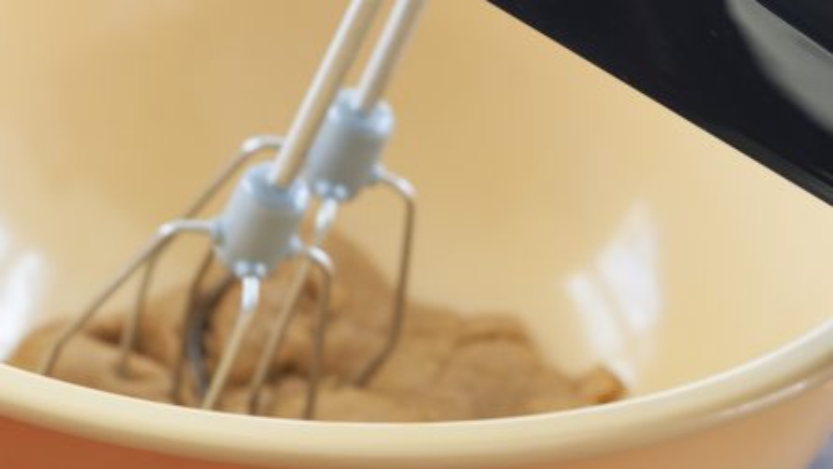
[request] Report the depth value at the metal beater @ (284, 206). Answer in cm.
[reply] Maybe 80.7 cm.
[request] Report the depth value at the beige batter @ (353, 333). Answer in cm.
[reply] Maybe 89.5 cm.
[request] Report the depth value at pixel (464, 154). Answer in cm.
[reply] Maybe 96.0 cm.
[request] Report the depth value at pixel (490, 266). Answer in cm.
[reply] Maybe 94.2 cm.
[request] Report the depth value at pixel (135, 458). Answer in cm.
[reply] Maybe 68.0 cm.
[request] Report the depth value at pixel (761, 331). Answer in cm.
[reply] Maybe 85.2 cm.
